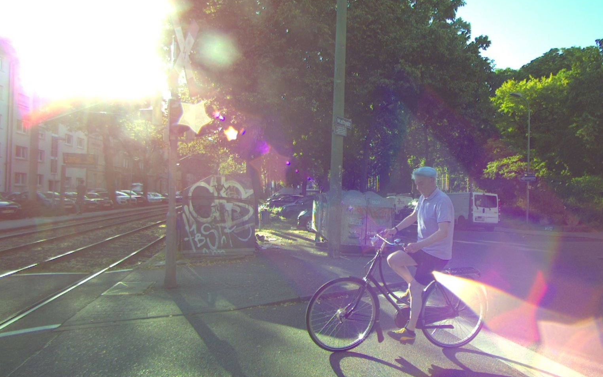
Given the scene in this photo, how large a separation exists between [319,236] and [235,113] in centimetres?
506

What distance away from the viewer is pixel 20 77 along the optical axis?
148 ft

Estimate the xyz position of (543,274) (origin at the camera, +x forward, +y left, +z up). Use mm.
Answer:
(7519, -4892, -1681)

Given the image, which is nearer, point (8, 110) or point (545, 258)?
point (545, 258)

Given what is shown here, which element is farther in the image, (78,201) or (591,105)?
(591,105)

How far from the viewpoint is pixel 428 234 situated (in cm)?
379

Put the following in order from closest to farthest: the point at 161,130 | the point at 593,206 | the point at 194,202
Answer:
the point at 161,130, the point at 194,202, the point at 593,206

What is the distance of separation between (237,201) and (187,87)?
3120 mm

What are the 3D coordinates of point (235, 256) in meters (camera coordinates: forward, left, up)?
(8.82, 1.45, -1.47)

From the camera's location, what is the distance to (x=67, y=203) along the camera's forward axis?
24481mm

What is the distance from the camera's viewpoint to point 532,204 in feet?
69.5

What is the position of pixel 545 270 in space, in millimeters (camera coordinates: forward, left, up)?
(7921, -5208, -1678)

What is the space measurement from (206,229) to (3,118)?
146 ft

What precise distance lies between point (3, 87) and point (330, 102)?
151 ft

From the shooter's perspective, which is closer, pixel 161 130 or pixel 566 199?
pixel 161 130

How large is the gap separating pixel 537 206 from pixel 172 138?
21.2 m

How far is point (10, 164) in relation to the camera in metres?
43.7

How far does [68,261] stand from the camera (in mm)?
9348

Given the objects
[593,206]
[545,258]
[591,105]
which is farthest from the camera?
[591,105]

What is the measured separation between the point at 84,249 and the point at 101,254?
2.50ft

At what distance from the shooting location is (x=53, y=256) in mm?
9518

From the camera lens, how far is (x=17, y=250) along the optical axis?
10643mm

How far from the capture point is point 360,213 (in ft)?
31.6
